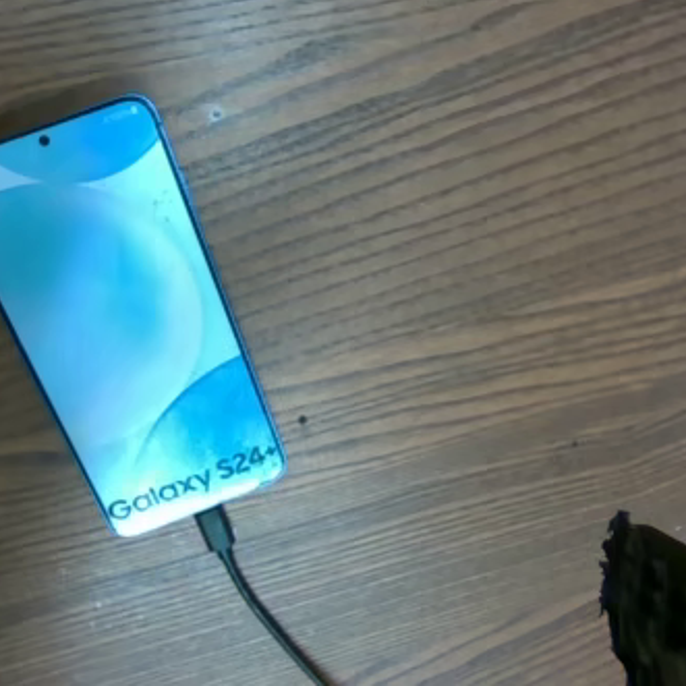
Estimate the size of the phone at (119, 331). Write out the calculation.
Physical size ≈ 15.7 cm
Edges: (41, 129), (190, 515)
Size in the image = √((190 − 41)² + (515 − 129)²) = 414 px
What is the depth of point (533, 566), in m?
0.332
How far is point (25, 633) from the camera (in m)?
0.285
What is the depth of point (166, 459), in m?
0.262
